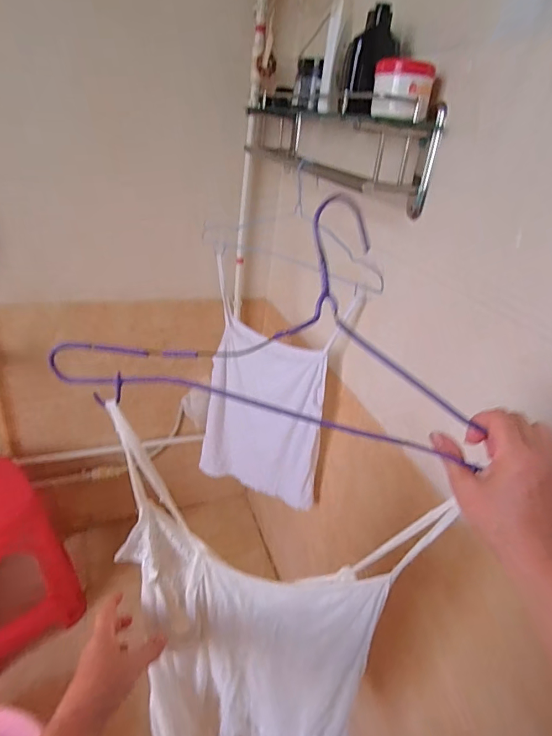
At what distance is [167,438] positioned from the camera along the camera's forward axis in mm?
1435

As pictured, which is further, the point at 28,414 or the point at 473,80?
the point at 28,414

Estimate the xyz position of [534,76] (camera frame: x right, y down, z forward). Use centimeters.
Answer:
(29.5, -33.2, 49.1)

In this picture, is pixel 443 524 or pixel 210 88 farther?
pixel 210 88

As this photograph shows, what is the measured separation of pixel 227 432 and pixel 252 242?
531 millimetres

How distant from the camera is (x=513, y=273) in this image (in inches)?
21.20

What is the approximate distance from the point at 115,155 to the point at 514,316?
3.410 ft

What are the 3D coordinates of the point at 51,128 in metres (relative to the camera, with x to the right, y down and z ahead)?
(-0.528, -0.563, 1.022)

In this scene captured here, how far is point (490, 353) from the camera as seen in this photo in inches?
23.04

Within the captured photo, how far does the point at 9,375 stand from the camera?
45.97 inches

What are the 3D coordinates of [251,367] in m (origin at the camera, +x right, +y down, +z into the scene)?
(-0.054, -0.001, 0.968)

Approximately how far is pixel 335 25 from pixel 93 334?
0.89 metres

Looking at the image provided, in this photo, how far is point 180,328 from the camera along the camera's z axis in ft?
4.14

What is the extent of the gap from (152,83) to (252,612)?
1180 millimetres

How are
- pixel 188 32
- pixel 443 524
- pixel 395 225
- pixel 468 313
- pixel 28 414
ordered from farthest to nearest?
pixel 28 414
pixel 188 32
pixel 395 225
pixel 468 313
pixel 443 524

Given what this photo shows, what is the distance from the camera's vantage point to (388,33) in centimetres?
61.1

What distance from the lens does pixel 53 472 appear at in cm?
136.6

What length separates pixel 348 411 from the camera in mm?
936

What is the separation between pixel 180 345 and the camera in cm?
126.6

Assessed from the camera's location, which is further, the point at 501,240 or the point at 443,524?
the point at 501,240

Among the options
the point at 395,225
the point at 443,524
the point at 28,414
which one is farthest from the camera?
the point at 28,414

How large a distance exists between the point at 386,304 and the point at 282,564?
97.3cm

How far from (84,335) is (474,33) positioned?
1.05 metres
